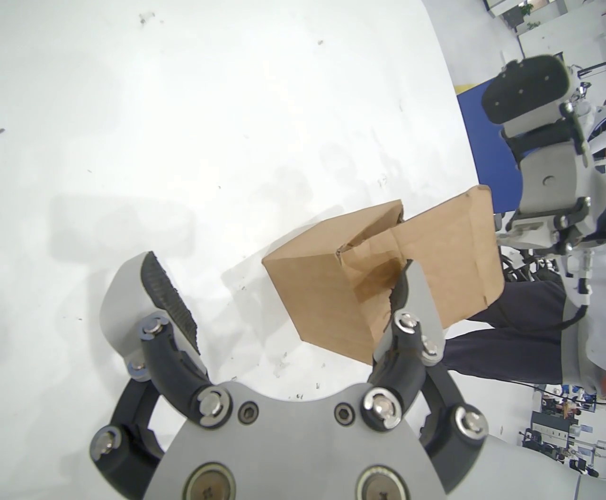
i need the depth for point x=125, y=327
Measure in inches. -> Around 2.9in.
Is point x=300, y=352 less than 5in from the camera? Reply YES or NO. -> NO.
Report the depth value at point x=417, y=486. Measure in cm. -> Around 4.5cm.
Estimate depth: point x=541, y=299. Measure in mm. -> Around 729mm.
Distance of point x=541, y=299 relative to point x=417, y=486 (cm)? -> Around 108.3cm.
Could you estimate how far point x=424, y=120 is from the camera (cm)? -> Around 37.4cm.
